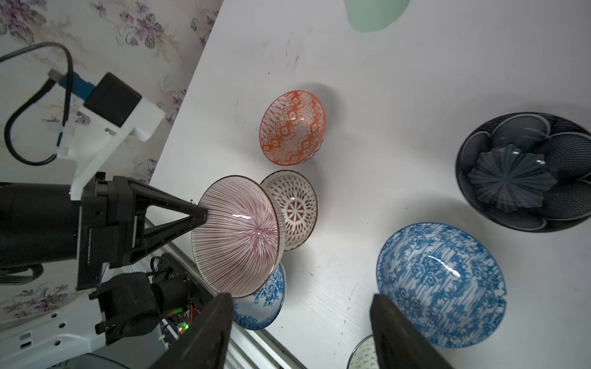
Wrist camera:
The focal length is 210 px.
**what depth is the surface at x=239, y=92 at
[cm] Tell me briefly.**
47.3cm.

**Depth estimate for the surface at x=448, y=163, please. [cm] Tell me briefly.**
It's about 28.6cm away.

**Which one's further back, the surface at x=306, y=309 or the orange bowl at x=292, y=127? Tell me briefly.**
The farther one is the orange bowl at x=292, y=127.

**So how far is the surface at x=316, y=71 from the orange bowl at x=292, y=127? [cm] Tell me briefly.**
~11.3cm

